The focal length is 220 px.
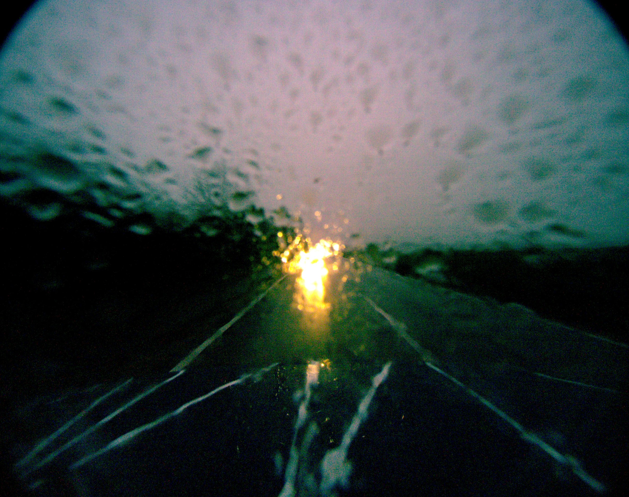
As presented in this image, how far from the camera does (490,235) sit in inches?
84.3

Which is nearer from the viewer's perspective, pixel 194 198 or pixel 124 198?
pixel 124 198

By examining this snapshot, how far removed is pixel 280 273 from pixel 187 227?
7.02 m

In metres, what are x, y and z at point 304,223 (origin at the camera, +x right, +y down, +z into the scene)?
(-2.92, -7.44, 60.14)

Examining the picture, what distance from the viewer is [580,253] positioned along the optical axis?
51260 mm

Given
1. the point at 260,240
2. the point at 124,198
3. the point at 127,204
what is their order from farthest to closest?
1. the point at 260,240
2. the point at 127,204
3. the point at 124,198

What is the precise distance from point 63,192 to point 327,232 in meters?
10.6

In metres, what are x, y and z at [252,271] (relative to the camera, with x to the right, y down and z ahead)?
(-5.56, 1.81, 19.38)

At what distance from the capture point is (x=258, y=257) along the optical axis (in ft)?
104

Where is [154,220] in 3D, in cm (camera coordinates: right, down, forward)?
(-792, -147, 1082)

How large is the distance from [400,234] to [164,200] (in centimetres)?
1119

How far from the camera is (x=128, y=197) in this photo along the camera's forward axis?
902cm

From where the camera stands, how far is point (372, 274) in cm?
1366

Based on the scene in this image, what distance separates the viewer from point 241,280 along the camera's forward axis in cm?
1389

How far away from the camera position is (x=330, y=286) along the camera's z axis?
31.1 ft

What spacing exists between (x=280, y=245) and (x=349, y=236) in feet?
154

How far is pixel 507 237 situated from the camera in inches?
86.0

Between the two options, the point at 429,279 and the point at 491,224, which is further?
the point at 429,279

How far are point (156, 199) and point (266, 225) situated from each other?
22.3 m

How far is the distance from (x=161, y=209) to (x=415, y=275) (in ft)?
48.9

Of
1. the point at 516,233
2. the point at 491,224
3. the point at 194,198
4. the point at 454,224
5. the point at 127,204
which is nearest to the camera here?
the point at 516,233

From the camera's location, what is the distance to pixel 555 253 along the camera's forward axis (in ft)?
174
